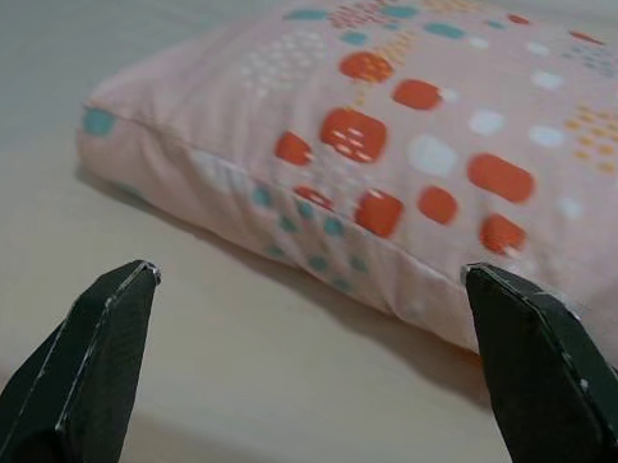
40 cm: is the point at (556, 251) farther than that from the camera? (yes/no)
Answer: No.
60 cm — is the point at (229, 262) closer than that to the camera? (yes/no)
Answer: Yes.
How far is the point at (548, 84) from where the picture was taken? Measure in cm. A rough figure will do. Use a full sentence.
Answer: The point at (548, 84) is at a depth of 34 cm.
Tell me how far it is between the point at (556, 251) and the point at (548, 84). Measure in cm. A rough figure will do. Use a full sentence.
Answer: A straight line from the point at (556, 251) to the point at (548, 84) would be 12 cm long.
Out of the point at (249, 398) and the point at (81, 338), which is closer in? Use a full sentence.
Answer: Of the point at (249, 398) and the point at (81, 338), the lower depth value goes to the point at (81, 338).
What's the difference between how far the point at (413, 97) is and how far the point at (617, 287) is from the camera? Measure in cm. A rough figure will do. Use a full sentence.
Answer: In this image, the point at (413, 97) is behind the point at (617, 287) by roughly 6 cm.
